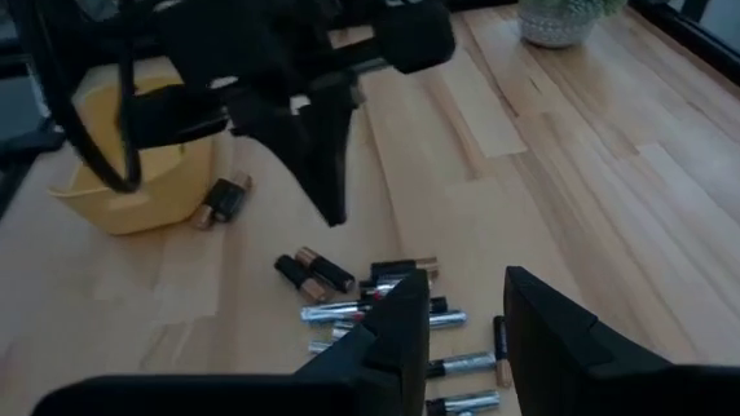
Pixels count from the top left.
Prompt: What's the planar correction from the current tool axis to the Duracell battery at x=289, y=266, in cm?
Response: left by 10.3 cm, then down by 8.5 cm

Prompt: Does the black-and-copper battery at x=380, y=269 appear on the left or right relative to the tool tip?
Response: left

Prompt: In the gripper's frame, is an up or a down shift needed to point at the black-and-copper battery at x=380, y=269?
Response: down

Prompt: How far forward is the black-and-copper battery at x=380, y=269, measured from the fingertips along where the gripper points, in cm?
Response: 17.0 cm

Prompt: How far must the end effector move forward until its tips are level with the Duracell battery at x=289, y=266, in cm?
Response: 17.3 cm

